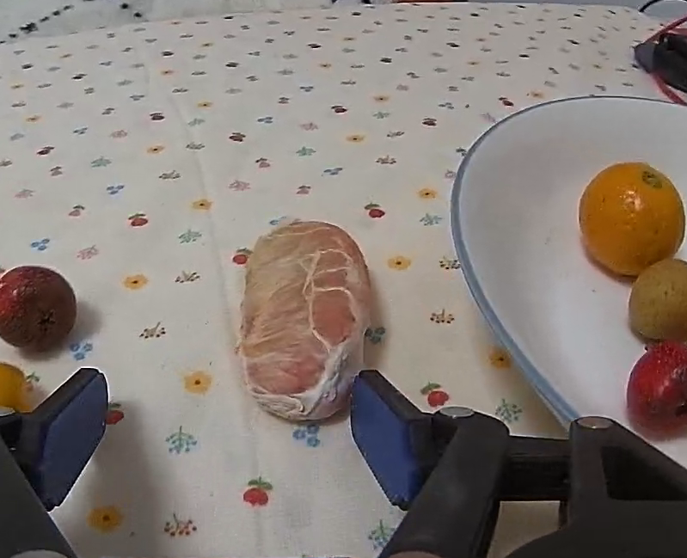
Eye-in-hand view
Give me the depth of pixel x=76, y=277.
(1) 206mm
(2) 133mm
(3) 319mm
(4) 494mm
1

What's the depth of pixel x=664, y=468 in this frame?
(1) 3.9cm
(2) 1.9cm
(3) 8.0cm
3

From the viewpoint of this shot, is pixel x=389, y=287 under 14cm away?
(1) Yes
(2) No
2

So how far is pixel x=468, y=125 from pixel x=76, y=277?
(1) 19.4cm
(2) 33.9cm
1

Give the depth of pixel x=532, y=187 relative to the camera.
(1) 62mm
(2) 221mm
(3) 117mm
2

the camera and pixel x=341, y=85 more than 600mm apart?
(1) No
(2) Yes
1

